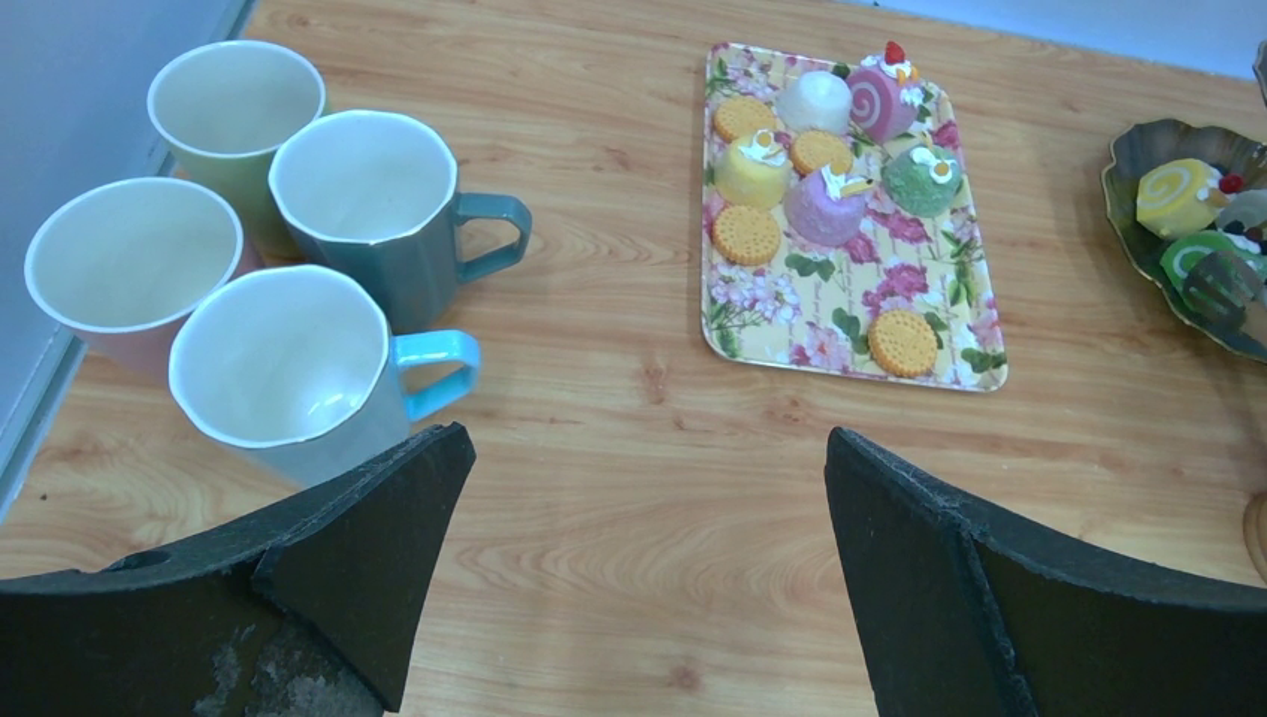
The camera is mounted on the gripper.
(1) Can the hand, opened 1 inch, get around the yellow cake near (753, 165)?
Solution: no
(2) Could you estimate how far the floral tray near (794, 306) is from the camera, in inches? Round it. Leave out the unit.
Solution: 17
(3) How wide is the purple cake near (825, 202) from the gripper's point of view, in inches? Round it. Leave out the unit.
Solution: 2
